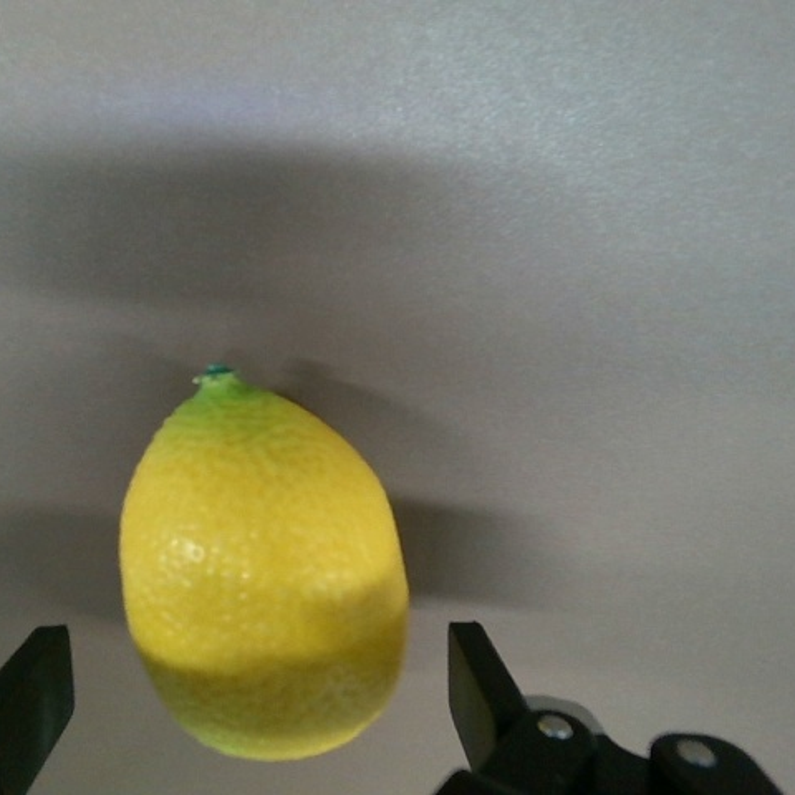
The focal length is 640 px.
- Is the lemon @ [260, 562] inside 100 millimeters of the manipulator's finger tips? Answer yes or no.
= yes
